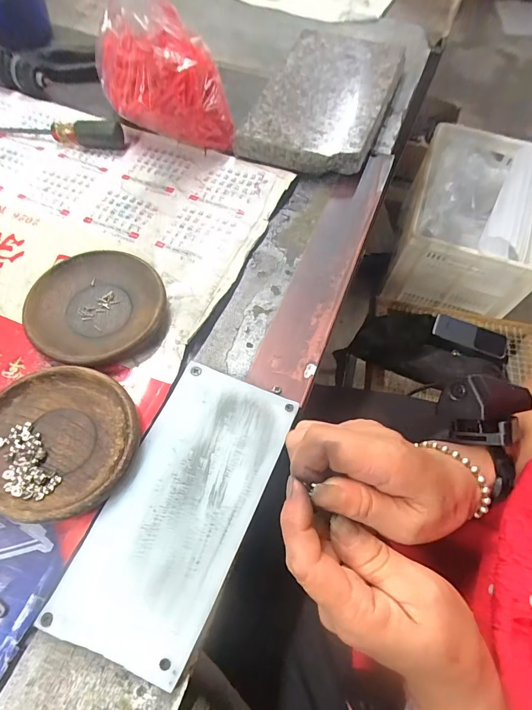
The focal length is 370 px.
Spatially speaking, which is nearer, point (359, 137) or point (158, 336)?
point (158, 336)

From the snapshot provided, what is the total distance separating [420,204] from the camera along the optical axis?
3.512ft

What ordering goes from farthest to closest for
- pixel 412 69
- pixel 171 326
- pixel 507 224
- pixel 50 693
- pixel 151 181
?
pixel 507 224, pixel 412 69, pixel 151 181, pixel 171 326, pixel 50 693

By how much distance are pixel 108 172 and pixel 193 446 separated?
1.094 feet

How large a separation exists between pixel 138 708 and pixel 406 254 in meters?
1.086

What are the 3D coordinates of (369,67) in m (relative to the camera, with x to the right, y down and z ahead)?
(0.117, -0.326, 0.494)

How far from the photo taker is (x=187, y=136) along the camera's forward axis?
0.434 m

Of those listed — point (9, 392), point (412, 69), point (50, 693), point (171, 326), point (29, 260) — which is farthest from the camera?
point (412, 69)

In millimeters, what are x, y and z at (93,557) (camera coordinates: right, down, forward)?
(-111, 131, 214)

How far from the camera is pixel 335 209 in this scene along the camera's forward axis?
40.9cm

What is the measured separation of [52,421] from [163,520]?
0.115m

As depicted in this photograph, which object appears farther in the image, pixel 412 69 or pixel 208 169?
pixel 412 69

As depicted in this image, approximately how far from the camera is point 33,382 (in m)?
0.270

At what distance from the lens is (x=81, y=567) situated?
211 millimetres

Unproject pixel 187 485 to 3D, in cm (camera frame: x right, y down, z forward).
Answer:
(-5.5, 9.2, 24.2)

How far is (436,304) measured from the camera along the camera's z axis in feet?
3.727

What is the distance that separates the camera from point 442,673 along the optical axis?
0.162 meters

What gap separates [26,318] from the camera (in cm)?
30.1

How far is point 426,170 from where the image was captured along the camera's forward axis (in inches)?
48.61

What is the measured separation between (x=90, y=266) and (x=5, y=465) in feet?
0.605

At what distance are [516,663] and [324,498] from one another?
5.36 inches

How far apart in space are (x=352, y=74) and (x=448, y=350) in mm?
441

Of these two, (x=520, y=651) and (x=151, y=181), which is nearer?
(x=520, y=651)
